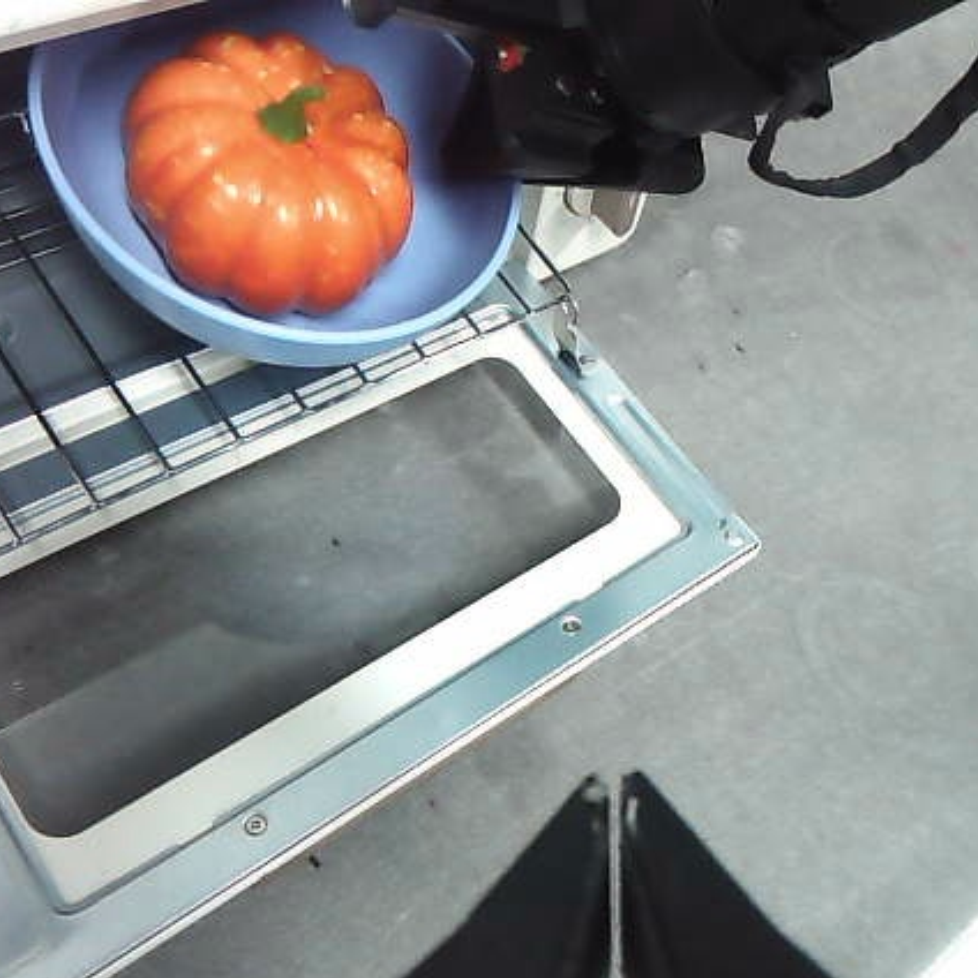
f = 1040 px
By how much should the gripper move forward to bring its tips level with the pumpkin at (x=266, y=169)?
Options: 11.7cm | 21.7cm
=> 21.7cm
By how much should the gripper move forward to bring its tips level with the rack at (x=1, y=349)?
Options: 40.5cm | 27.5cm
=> 27.5cm
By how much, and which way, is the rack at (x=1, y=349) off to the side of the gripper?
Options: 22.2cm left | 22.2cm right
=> 22.2cm left
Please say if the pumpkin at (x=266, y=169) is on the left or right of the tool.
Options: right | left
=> left
